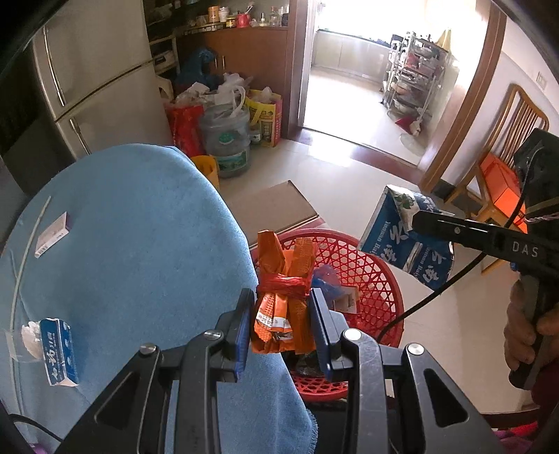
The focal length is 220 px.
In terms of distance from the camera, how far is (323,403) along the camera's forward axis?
0.190 metres

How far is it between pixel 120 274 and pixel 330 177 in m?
1.140

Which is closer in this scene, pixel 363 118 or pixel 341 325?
pixel 341 325

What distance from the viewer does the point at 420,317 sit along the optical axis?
29.23 inches

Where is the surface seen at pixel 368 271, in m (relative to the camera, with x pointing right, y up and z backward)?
(0.143, -0.052, -0.319)

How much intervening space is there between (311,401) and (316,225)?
355mm

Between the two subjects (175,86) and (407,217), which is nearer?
(407,217)

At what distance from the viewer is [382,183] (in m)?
1.165

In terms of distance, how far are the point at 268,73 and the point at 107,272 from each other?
4.201 feet

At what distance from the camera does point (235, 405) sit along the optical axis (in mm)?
150

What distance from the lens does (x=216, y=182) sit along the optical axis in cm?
93.0

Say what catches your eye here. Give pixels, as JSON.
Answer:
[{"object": "red plastic mesh basket", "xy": [377, 279]}]

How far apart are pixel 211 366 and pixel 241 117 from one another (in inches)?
41.77

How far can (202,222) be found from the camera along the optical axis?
25.3 cm

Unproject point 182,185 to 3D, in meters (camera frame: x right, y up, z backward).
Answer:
(-0.142, 0.078, -0.287)

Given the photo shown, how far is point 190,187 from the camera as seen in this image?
28.5 centimetres

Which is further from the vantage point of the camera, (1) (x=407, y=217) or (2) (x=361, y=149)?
(2) (x=361, y=149)

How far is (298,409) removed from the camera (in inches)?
6.68
